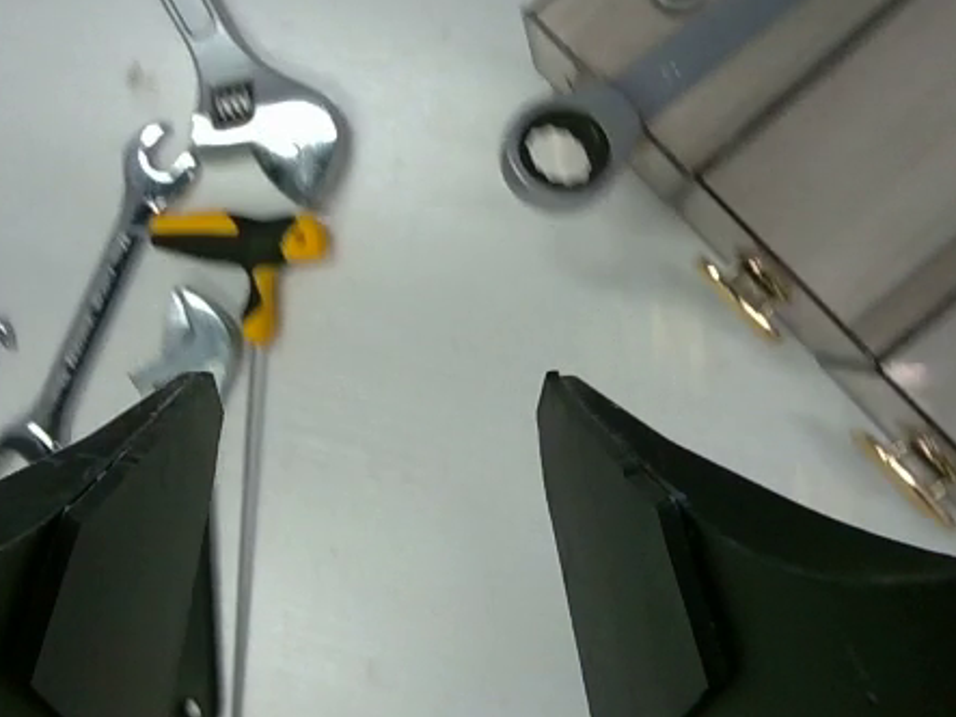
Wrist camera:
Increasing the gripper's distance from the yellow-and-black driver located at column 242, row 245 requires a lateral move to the right.
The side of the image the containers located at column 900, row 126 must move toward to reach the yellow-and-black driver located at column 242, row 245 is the left.
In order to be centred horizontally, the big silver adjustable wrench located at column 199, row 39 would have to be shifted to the right.
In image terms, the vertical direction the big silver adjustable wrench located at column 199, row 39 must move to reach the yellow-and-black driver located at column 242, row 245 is down.
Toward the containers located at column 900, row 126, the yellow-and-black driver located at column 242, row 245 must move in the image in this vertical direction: up.
